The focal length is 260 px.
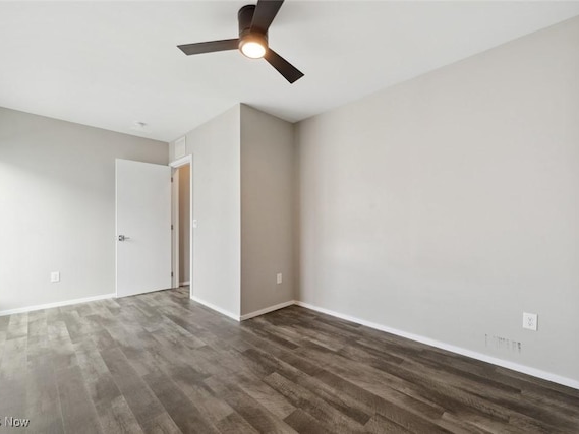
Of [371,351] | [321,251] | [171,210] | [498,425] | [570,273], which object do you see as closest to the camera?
[498,425]

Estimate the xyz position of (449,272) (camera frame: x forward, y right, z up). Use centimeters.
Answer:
(232, 148, -52)

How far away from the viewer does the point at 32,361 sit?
2.28 metres

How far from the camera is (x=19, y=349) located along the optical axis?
8.19 ft

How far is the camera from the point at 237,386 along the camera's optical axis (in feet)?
6.22

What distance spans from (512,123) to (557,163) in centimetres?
44

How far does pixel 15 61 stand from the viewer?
236 cm

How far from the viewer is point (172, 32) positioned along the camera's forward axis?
77.7 inches

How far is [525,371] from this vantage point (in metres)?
1.93

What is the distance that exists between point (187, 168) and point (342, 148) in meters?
3.46

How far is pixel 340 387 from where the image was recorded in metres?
1.85

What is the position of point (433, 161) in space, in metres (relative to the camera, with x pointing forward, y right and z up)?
(2.43, 1.39, 0.54)

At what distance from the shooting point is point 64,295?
12.3 ft

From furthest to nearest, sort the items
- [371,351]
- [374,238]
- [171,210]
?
[171,210]
[374,238]
[371,351]

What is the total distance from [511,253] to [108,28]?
11.6 ft

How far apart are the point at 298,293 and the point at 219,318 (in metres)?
1.13

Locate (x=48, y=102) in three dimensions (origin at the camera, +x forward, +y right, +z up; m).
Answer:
(3.19, -2.88, 1.38)

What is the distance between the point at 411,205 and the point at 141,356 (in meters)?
2.90

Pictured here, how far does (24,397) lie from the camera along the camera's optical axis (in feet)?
5.96

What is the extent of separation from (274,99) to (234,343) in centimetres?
272

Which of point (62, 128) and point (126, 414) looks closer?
point (126, 414)

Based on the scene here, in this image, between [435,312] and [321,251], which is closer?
[435,312]
